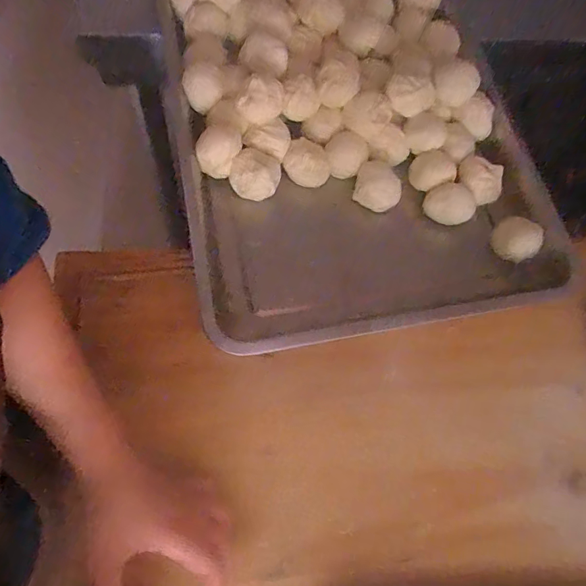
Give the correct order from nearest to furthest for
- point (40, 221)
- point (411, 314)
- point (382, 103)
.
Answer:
point (40, 221) < point (411, 314) < point (382, 103)

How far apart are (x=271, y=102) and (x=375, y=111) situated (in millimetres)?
111

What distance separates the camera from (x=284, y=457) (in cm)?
44.5

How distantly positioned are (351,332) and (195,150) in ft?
0.845

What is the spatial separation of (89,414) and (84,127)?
312 millimetres

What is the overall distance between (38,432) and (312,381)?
244 millimetres

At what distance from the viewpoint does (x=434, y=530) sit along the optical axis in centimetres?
42.4

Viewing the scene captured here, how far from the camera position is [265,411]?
46.0 centimetres

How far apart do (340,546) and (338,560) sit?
0.42 inches

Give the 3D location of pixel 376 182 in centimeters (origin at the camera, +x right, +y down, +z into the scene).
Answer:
(9.5, -12.6, 53.4)

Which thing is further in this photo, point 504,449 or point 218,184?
point 218,184

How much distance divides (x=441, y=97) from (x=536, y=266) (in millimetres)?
220

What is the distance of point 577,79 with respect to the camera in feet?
1.723

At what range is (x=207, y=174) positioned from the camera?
0.514m

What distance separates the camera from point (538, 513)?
438mm

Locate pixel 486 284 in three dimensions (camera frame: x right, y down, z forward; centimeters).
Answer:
(21.4, -0.9, 52.2)

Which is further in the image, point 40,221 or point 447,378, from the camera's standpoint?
point 447,378

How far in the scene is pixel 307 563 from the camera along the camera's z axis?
402 mm

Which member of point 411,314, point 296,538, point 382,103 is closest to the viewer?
point 296,538

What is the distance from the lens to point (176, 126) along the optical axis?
1.707ft

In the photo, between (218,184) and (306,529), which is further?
(218,184)

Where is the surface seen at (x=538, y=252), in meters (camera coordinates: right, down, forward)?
(0.268, -0.044, 0.513)

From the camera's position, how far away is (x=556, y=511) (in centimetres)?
44.2
